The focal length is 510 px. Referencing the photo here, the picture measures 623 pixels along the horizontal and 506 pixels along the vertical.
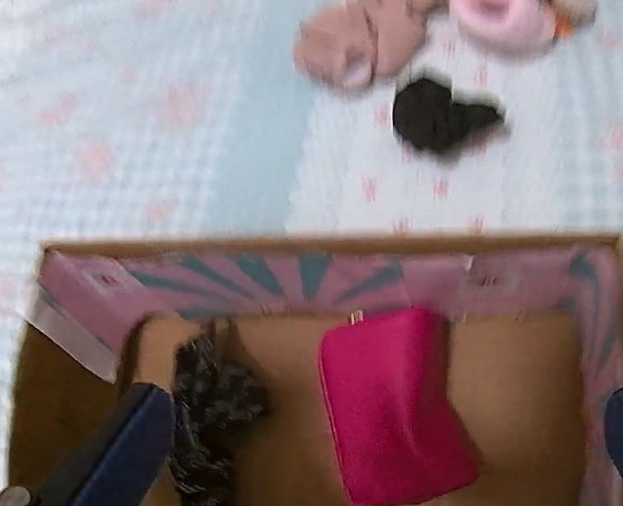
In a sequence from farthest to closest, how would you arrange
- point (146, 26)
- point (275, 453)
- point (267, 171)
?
1. point (146, 26)
2. point (267, 171)
3. point (275, 453)

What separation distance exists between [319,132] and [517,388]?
23.0 cm

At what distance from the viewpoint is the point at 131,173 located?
420 millimetres

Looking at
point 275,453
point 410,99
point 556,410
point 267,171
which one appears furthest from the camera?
point 267,171

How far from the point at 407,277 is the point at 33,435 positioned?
0.727 feet

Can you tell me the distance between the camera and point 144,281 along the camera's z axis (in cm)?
29.1

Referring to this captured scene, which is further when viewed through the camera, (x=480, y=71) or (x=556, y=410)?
(x=480, y=71)

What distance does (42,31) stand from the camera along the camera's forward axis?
21.65 inches

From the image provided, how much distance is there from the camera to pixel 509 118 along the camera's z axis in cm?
33.4

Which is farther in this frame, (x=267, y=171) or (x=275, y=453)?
(x=267, y=171)

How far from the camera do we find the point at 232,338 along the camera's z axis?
1.036 ft

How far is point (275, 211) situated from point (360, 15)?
6.49 inches

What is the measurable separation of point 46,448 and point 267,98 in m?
0.30

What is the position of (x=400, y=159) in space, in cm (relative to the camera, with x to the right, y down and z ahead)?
(6.2, -6.5, 34.9)

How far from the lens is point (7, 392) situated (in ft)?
1.28

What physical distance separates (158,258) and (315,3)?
285 mm

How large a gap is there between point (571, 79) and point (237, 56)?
280mm

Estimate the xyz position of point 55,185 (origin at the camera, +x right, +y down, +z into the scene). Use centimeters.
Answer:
(-25.1, -6.2, 44.8)

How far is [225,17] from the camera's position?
447mm

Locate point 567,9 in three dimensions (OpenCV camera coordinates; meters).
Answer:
(0.192, -0.189, 0.324)

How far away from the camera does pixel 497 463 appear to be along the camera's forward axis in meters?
0.25

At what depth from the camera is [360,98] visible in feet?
1.23
